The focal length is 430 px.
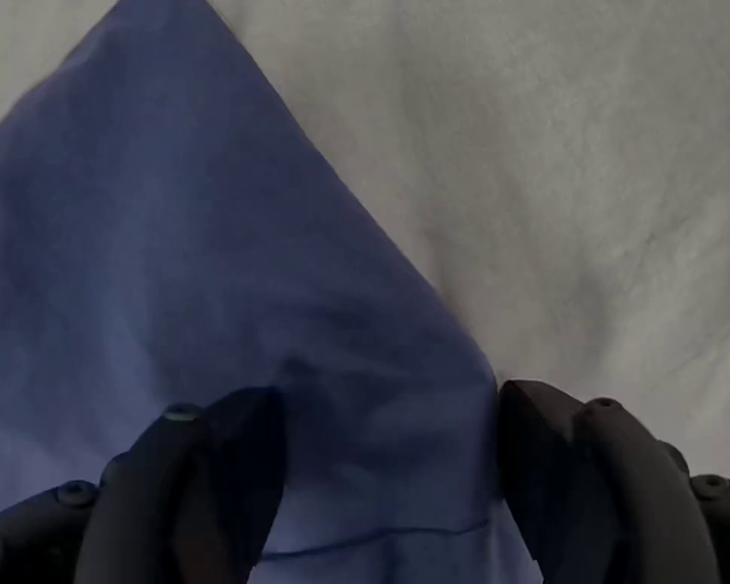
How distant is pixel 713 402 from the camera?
92mm

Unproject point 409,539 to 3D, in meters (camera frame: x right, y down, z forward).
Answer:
(0.011, 0.071, 0.111)

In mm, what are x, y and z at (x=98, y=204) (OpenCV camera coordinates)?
(-90, -25, 126)

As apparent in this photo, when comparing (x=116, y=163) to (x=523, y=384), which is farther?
(x=116, y=163)

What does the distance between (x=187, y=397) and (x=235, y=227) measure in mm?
54

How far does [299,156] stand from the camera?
11.0cm

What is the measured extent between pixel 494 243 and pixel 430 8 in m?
0.072

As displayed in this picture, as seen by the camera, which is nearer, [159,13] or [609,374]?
[609,374]

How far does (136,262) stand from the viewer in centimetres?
12.3

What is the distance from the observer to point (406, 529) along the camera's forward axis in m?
0.111

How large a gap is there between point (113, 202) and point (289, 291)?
0.227 feet

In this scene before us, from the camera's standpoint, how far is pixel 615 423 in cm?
7.7

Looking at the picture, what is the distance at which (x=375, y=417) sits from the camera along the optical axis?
113 millimetres

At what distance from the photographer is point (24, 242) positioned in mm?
129

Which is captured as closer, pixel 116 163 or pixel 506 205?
pixel 506 205

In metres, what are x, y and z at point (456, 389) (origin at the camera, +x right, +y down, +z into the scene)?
(0.023, 0.026, 0.109)

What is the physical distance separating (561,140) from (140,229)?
12.7cm

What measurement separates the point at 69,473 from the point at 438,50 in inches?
7.89

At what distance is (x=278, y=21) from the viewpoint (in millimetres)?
110

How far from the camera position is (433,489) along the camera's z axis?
0.111 meters

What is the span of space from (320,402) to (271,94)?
86mm
